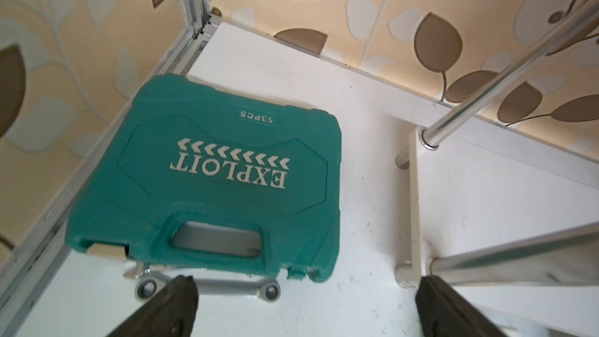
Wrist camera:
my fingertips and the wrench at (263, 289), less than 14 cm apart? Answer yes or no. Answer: No.
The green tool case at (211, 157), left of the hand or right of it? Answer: Left.
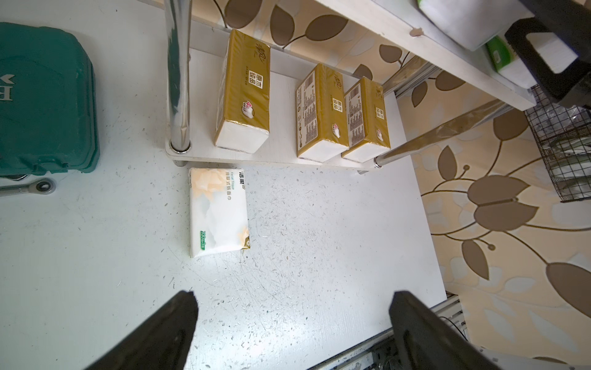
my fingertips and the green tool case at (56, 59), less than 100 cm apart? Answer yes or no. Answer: Yes.
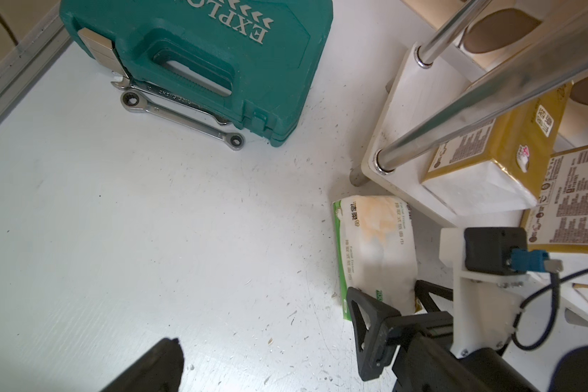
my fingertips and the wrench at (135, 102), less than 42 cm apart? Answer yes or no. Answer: Yes.
